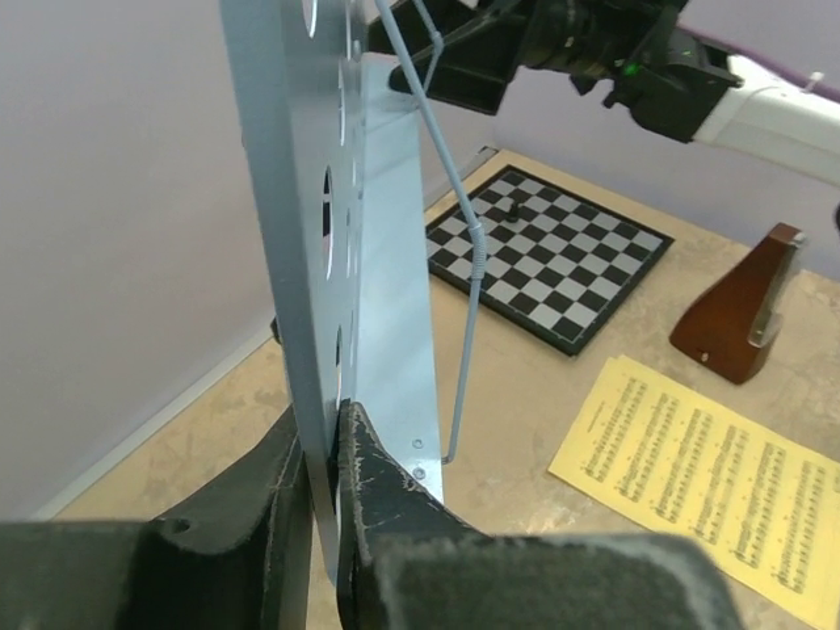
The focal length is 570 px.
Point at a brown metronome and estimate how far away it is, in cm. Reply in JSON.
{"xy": [739, 310], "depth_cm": 68.8}
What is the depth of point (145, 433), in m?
0.715
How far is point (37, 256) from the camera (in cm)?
53.0
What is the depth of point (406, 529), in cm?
7.2
